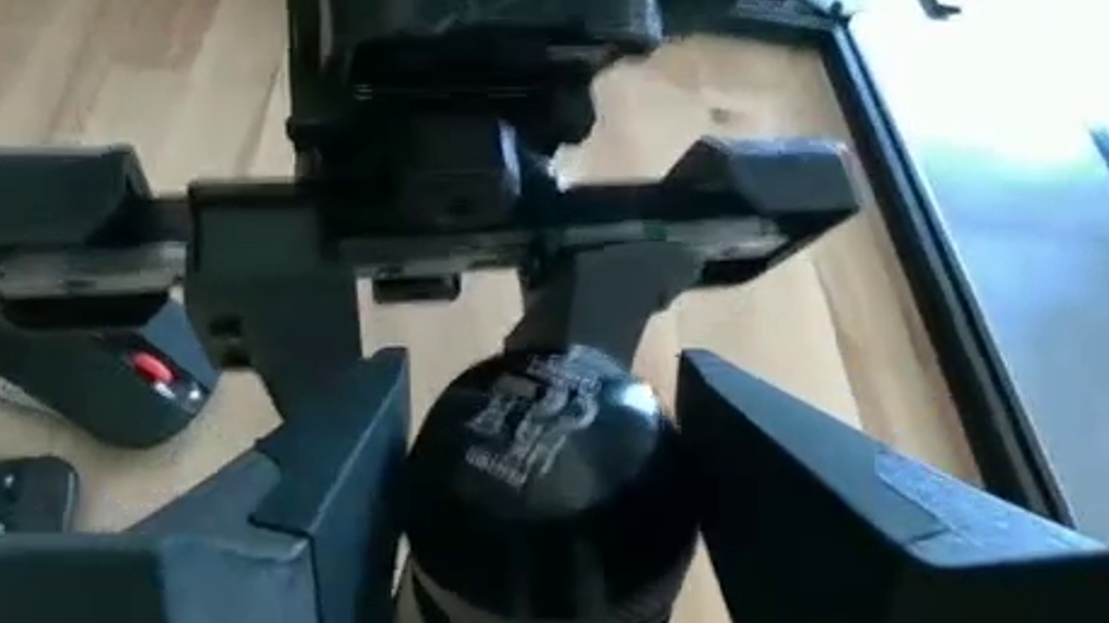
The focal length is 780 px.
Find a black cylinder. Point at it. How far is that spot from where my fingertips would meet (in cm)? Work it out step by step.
Where the fingertips would meet: pixel (564, 383), depth ~ 10.9 cm
Black cylinder: pixel (549, 515), depth ~ 8.1 cm
Forward = object depth - fingertip depth = 8.1 - 10.9 = -2.8 cm
Right of the fingertips ~ -0.4 cm
Down from the fingertips ~ 0.9 cm
Distance = sqrt(forward**2 + right**2 + down**2) = sqrt((-2.8)**2 + (-0.4)**2 + 0.9**2) = 3.0 cm
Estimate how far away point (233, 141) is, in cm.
40.8
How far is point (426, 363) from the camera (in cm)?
35.0
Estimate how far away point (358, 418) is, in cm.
8.0
